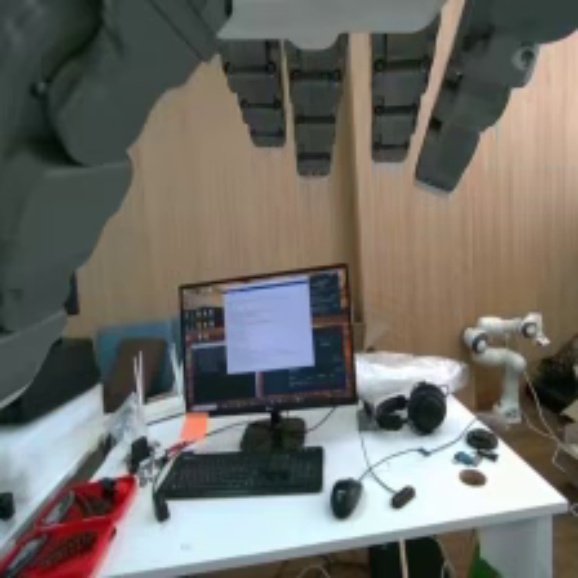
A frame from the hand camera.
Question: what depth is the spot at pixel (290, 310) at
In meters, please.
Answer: ~1.094 meters

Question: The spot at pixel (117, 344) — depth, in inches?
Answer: ~100.4 inches

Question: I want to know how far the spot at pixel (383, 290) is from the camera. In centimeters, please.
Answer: ~261.2 centimeters

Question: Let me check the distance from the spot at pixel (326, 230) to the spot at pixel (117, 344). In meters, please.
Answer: ~1.690 meters

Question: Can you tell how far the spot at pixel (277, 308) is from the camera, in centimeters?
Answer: ~109.9 centimeters

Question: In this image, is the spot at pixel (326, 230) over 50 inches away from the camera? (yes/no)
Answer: Yes

